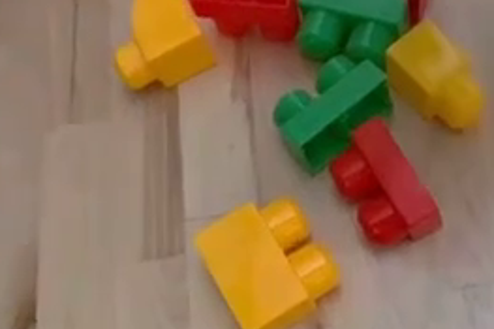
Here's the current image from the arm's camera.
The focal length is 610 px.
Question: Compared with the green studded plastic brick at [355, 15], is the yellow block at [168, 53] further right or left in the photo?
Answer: left

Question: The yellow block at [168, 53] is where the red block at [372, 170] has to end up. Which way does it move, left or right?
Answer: left

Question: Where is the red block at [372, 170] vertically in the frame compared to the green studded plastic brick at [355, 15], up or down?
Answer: down

